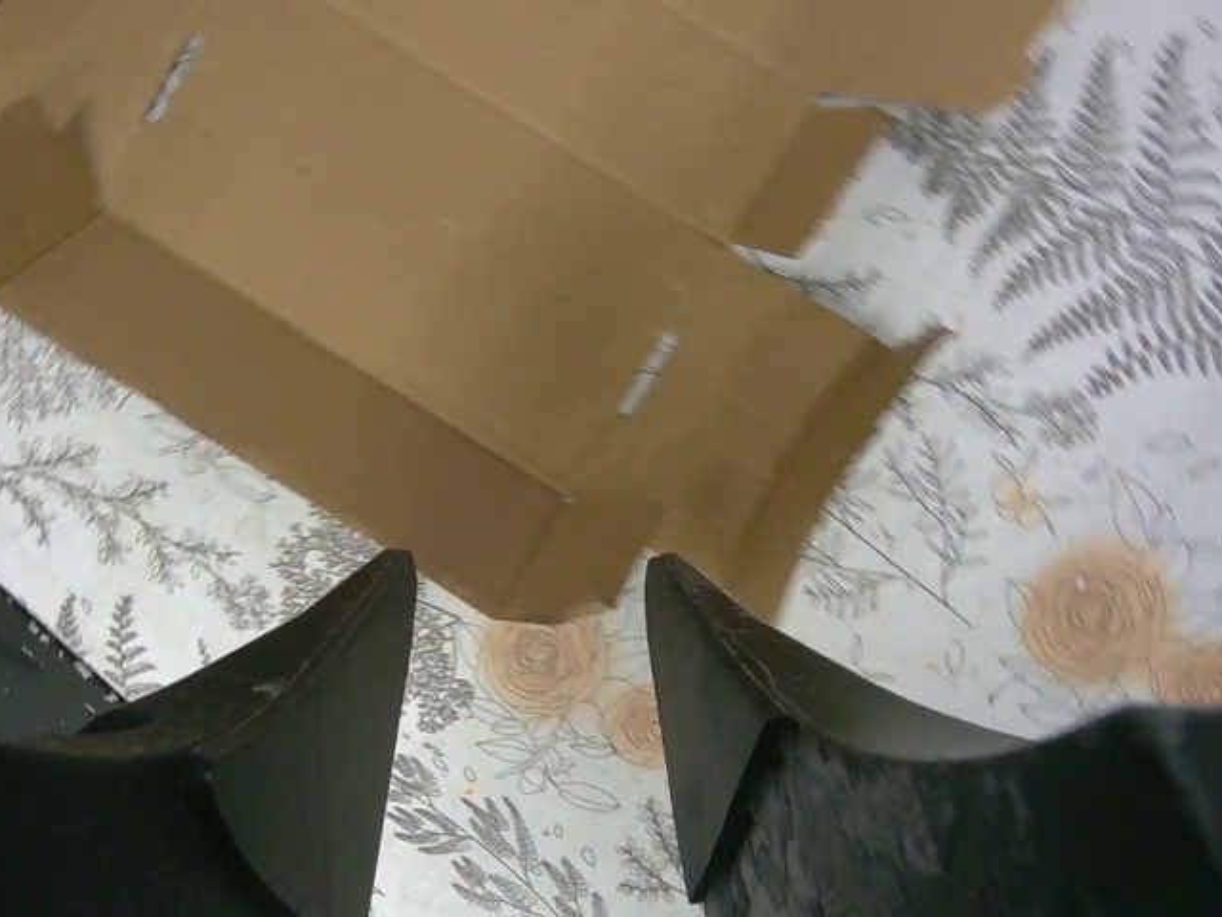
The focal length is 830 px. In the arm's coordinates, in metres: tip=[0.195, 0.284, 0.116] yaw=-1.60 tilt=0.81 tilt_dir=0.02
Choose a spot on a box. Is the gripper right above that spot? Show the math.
Box: at (365, 214)
Spot straight below the gripper: (553, 504)
Offset right in the image ≈ -0.058 m
Offset up in the image ≈ 0.090 m
Image right, in the arm's axes = (cos(yaw), sin(yaw)) = (cos(-1.60), sin(-1.60)) = (-0.029, -1.000)
Image up, in the arm's axes = (-sin(yaw), cos(yaw)) = (1.000, -0.029)
Move = offset right × image right + offset up × image up = -0.058 × (-0.029, -1.000) + 0.090 × (1.000, -0.029) = (0.092, 0.055) m
Goal = tip + move = (0.195, 0.284) + (0.092, 0.055) = (0.287, 0.339) m
Length of the move = √(0.092² + 0.055²) = 0.107 m
Lined up (within 0.02 m)? 0.107 ≥ 0.02, so no
